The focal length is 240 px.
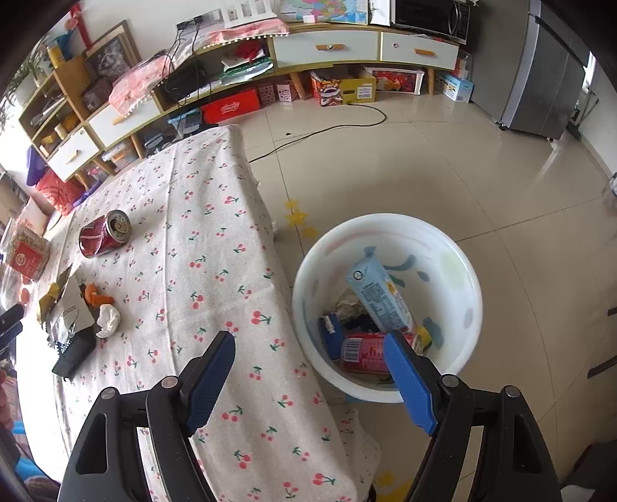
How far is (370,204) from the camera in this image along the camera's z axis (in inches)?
24.97

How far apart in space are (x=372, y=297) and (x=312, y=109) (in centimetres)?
99.5

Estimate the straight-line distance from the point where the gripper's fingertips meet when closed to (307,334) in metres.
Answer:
0.077

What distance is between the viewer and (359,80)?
2.593 ft

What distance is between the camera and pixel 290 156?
0.752 m

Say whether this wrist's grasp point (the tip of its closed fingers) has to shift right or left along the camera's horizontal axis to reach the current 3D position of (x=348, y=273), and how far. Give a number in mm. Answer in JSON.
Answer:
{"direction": "right", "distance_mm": 43}

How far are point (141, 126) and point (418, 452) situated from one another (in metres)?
1.528

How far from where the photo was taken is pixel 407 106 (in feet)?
2.892

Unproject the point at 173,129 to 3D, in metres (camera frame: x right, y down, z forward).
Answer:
(-0.678, -0.706, 0.882)

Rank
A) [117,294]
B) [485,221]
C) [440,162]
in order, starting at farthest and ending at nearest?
[440,162], [485,221], [117,294]

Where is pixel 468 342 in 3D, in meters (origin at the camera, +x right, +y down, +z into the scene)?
(0.144, 0.064, 0.175)

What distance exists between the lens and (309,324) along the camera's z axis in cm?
22.6

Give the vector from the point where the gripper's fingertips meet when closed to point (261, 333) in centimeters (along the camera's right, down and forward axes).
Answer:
(-4.3, 1.6, 6.7)

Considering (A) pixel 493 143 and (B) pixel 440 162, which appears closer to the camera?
(B) pixel 440 162

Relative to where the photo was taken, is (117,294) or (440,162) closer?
(117,294)

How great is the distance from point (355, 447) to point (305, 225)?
52.5cm

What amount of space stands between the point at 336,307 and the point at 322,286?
64 mm

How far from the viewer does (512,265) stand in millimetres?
514

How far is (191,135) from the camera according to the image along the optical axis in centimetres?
79.0

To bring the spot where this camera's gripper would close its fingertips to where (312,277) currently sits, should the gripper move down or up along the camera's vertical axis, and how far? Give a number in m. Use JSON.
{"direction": "up", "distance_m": 0.031}

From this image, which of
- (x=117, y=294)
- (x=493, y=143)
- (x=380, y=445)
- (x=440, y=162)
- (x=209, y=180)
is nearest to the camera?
(x=117, y=294)

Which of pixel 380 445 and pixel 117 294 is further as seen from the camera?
pixel 380 445

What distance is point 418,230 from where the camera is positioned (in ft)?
0.776

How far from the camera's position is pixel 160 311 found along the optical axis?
0.207 metres

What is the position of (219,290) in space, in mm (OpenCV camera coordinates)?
(-86, 18, 215)

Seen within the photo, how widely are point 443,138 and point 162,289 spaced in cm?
106.5

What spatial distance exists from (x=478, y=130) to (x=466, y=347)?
1.208 meters
